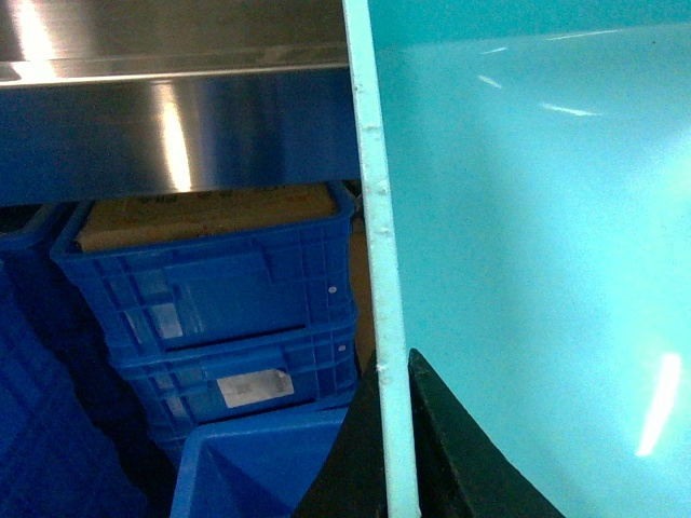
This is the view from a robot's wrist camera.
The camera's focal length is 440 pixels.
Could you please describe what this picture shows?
A smooth, shiny turquoise surface with a pale rim fills the right side of the view, with blue plastic crates, a metallic horizontal bar and a dark pointed shape seen to its left.
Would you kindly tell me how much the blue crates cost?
I'm sorry, but the price of the crates can't be told from this photo.
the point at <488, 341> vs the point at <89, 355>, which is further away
the point at <89, 355>
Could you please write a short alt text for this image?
Close-up of a glossy turquoise surface beside stacked blue plastic crates.
